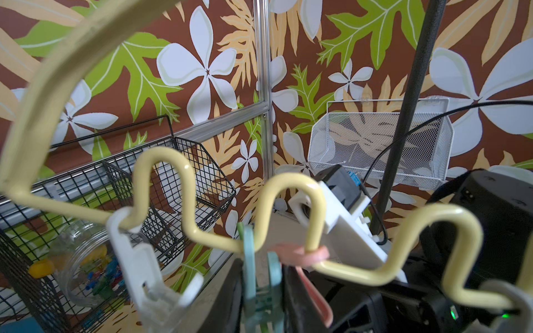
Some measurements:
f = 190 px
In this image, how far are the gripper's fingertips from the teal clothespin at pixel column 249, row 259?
24 millimetres from the fingertips.
